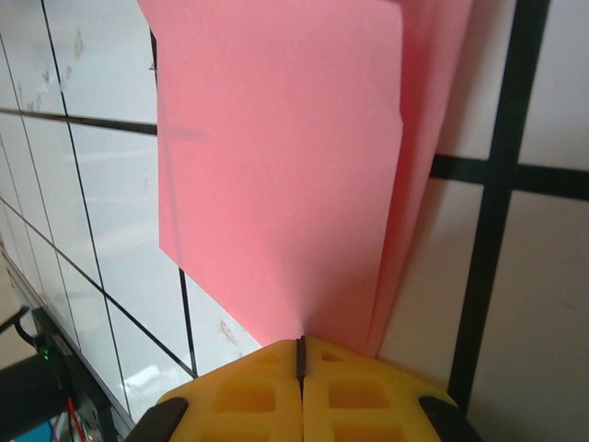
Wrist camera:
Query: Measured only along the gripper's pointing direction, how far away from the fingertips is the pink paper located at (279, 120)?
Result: 0.5 in
